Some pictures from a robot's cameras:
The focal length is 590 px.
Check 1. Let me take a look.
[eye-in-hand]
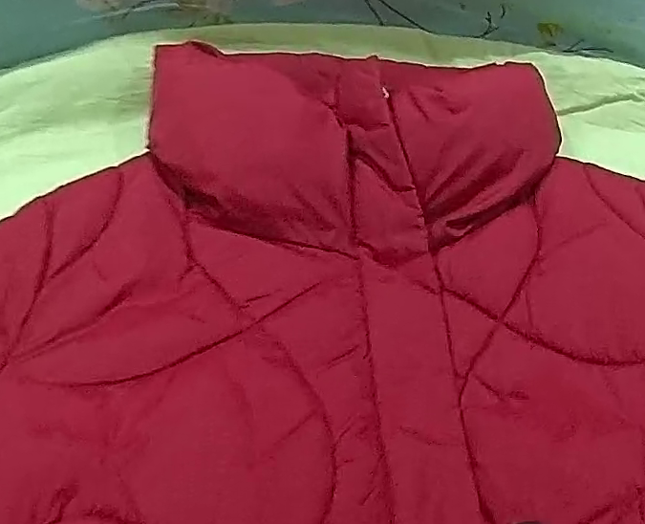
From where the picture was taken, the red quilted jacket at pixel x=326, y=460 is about 23 centimeters away.
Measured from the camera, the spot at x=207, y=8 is 40 centimeters away.
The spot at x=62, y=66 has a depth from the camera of 39 centimeters.
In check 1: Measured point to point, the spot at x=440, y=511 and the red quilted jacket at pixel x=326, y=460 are 5 centimeters apart.
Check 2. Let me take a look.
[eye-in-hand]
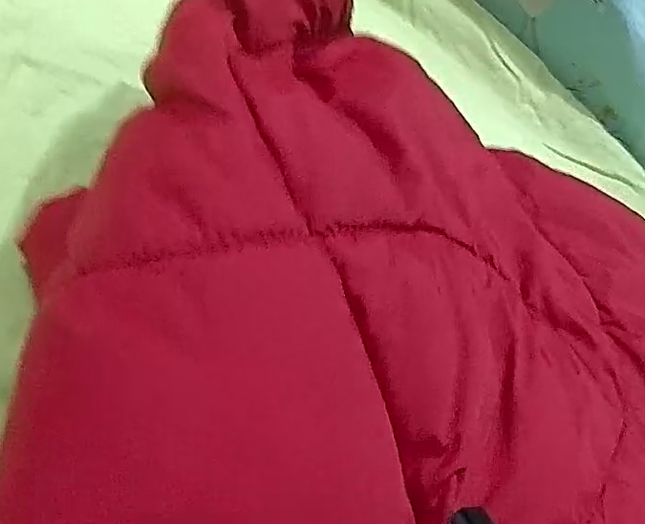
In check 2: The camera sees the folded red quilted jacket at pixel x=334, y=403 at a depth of 12 centimeters.
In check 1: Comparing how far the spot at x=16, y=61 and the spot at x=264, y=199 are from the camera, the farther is the spot at x=16, y=61.
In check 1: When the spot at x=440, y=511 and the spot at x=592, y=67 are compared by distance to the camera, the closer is the spot at x=440, y=511.
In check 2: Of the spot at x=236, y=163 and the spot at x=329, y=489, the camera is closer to the spot at x=329, y=489.
